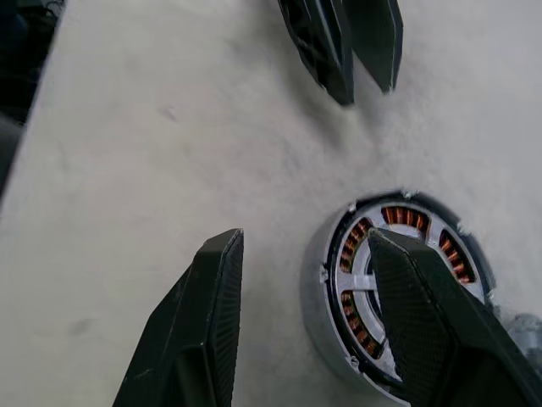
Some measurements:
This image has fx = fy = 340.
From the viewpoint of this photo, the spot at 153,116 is 15 centimeters away.
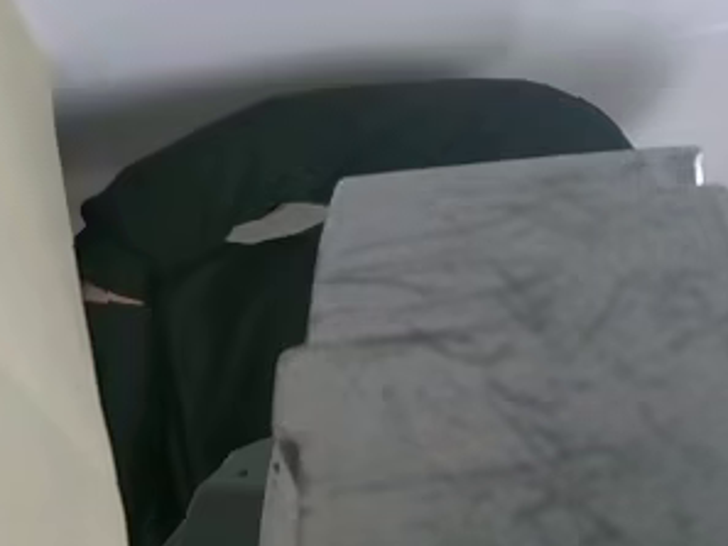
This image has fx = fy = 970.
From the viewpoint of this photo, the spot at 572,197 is 9 centimeters away.
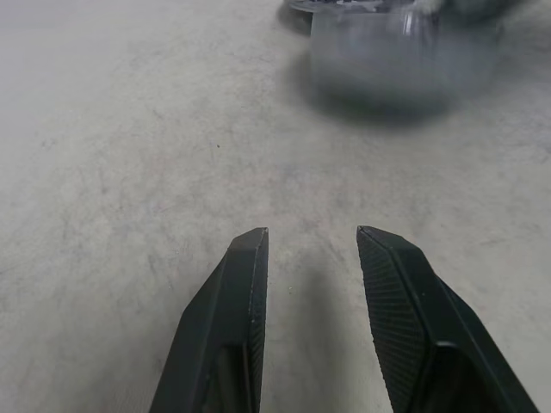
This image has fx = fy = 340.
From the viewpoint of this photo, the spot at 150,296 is 12 centimeters away.
